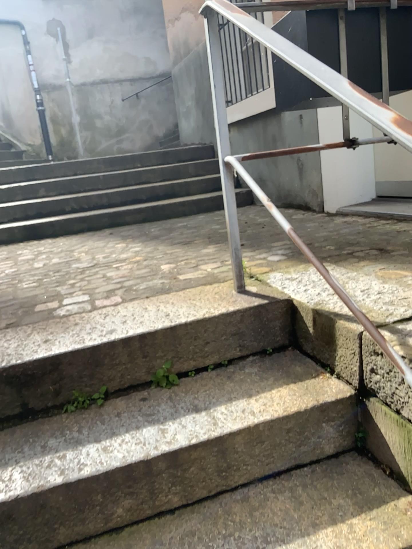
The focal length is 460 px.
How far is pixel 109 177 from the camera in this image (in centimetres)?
457

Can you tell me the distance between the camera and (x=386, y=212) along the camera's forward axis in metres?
2.66

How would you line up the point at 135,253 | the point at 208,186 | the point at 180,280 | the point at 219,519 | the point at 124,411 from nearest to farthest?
the point at 219,519, the point at 124,411, the point at 180,280, the point at 135,253, the point at 208,186

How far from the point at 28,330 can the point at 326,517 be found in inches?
39.5

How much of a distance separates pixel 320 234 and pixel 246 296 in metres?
0.99

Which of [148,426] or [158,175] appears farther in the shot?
[158,175]

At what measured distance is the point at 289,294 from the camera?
1495 millimetres

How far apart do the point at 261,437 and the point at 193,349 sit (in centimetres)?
35

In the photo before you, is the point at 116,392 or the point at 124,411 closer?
the point at 124,411

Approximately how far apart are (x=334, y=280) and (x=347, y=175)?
1.78 m

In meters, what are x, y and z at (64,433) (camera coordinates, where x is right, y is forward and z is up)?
(-0.36, 1.18, -0.42)

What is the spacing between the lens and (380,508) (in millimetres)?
1031

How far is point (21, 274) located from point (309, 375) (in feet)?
5.35

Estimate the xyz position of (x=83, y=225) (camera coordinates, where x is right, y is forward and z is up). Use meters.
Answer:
(-1.02, 3.86, 0.36)

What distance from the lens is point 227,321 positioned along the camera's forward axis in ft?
4.65

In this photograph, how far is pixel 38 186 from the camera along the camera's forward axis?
4.32m

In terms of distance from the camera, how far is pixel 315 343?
4.51ft

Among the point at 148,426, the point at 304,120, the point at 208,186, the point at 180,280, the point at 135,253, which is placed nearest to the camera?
the point at 148,426

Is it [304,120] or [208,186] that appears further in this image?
[208,186]

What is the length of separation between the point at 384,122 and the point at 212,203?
3.44 metres

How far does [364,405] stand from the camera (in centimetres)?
120

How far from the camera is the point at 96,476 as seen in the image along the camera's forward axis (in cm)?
103

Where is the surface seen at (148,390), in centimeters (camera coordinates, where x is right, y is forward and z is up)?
(-17, 134, -36)
